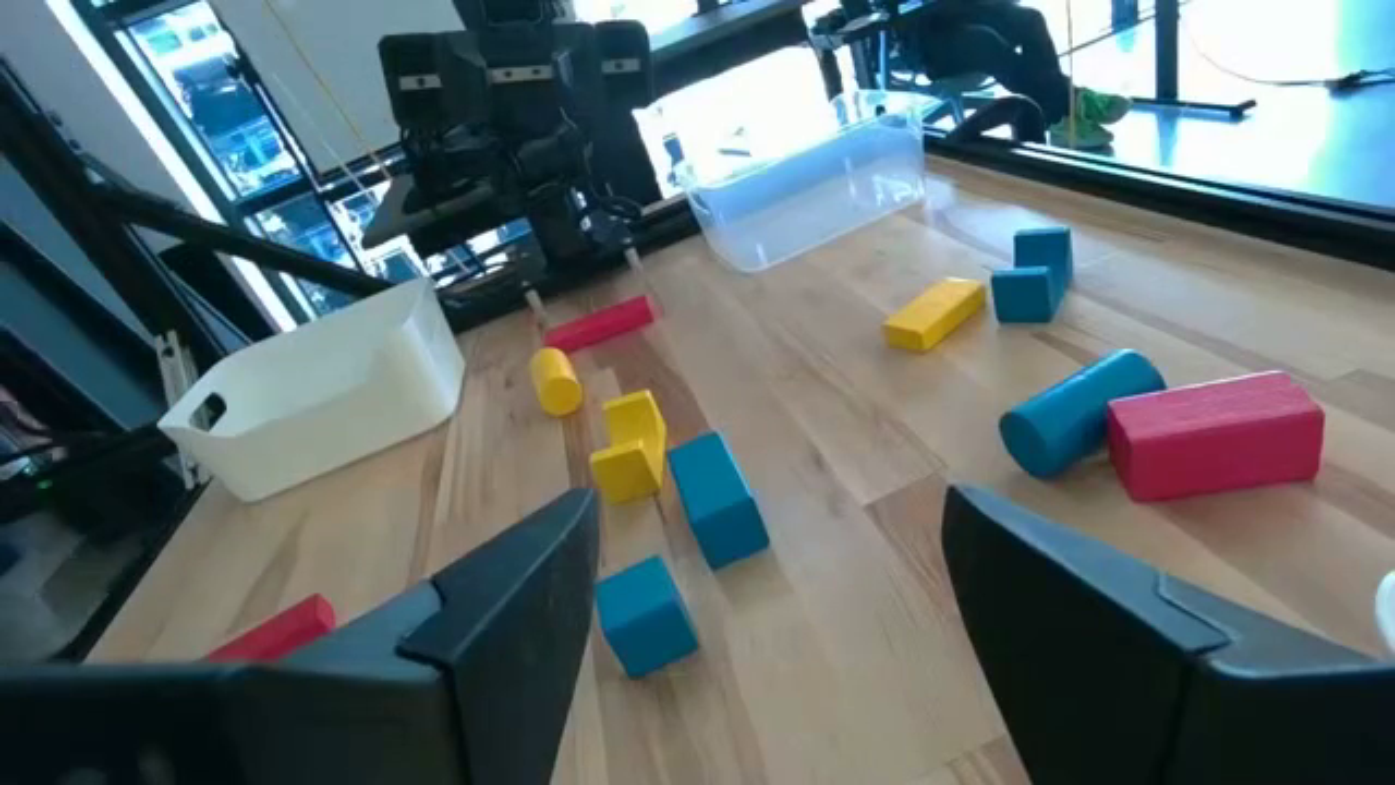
Operator: Were the wrist camera rolled upside down about its lens axis, would the blue cube seen at (646, 624) show up to the right or left of the red block seen at (1212, 437)?
Robot: right
Operator: Imagine wiping the image blank with a sideways stroke beginning at the right border. Does the curved blue block seen at (1053, 424) vanish ahead of the centre point?
Robot: yes
Operator: Suppose this photo were printed on window glass so it reads correctly from indoors. Seen from outdoors, is the curved blue block seen at (1053, 424) to the right or left of the blue cube seen at (646, 624)?
Robot: left
Operator: Scanning the image like a line of Arabic text, which would you come to first, the red block seen at (1212, 437) or the yellow block seen at (947, 304)?
Robot: the red block
Operator: If the items were numbered upward starting from the bottom of the picture, which of the curved blue block seen at (1053, 424) or the yellow block seen at (947, 304) gets the smaller number?
Robot: the curved blue block
Operator: Sorting items by how far they are from the camera, closest first, does the blue cube seen at (646, 624) come after the yellow block seen at (947, 304)?
Robot: no
